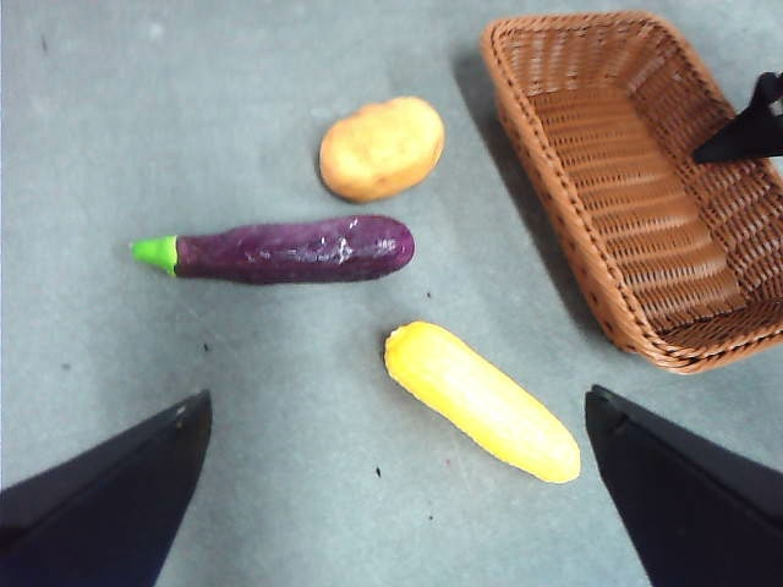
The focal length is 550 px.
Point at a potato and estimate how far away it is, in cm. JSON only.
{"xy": [382, 149], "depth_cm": 36.2}
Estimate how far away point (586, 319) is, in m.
0.405
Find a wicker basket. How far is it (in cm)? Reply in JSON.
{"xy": [673, 241], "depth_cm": 44.7}
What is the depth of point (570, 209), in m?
0.367
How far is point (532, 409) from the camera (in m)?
0.321
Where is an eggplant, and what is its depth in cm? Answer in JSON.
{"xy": [360, 247], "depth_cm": 34.4}
